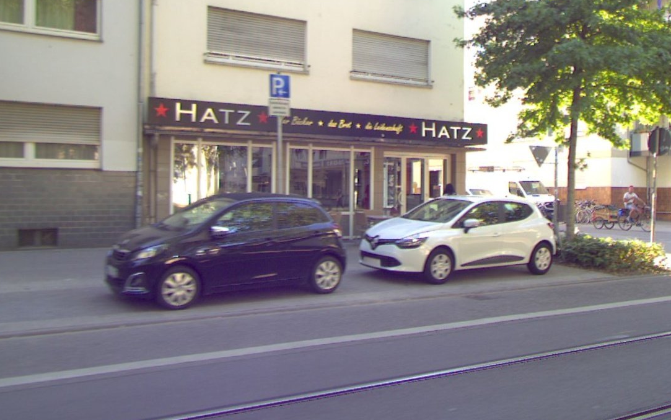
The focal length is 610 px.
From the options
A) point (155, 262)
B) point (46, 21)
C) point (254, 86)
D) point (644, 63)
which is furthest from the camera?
point (254, 86)

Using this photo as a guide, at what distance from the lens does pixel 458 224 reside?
1078 cm

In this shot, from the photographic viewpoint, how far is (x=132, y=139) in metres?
14.2

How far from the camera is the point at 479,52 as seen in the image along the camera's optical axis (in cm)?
1654

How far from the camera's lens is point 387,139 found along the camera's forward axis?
55.6 ft

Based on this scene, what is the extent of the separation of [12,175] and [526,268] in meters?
10.8

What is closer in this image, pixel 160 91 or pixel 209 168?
pixel 160 91

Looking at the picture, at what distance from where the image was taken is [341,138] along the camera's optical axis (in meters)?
16.3

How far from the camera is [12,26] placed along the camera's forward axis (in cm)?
1286

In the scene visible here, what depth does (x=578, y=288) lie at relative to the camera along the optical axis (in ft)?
31.6

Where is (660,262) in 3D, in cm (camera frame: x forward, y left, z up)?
(1310, -701, -108)

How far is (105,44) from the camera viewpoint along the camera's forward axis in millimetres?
13791

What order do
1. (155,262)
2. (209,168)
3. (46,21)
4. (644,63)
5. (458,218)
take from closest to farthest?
(155,262) < (458,218) < (644,63) < (46,21) < (209,168)

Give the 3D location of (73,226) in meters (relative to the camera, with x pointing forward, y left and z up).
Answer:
(13.63, 5.80, -0.34)

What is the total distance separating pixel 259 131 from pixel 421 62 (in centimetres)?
586

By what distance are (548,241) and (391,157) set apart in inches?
424

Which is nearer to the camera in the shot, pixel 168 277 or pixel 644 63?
pixel 168 277

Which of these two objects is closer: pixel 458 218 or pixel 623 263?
pixel 458 218

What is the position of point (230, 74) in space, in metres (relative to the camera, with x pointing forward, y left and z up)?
(15.19, 2.63, 3.26)

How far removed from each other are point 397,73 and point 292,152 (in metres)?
5.85

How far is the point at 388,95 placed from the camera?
17537 millimetres

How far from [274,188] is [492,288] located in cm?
753

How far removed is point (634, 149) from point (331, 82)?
2174 centimetres
